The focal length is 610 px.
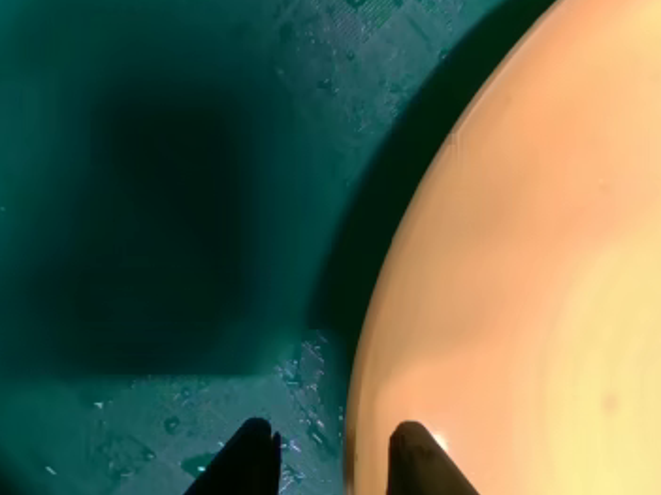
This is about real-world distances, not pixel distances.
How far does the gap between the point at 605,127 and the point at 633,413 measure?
0.057m

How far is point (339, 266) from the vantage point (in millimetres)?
108

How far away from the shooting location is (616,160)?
0.107 meters

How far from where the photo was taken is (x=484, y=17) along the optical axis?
100mm

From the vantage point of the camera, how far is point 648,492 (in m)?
0.127

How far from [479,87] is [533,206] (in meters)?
0.023

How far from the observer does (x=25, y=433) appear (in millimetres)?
107

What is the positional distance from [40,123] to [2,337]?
1.43 inches

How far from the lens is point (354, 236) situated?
0.349 ft

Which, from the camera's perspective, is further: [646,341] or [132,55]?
[646,341]

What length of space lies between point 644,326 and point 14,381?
0.376 feet

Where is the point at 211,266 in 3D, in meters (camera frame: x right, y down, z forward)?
(-0.020, 0.003, 0.104)

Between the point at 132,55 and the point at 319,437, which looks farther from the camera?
the point at 319,437

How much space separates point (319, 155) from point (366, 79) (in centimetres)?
1.5

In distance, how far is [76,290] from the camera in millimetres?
102

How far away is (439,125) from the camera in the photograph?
103mm

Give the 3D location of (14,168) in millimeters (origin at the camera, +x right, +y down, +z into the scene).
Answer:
(-50, -12, 96)

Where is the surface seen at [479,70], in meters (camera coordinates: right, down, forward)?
(0.025, -0.030, 0.101)

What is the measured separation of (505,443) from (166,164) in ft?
0.264

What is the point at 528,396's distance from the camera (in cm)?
11.5
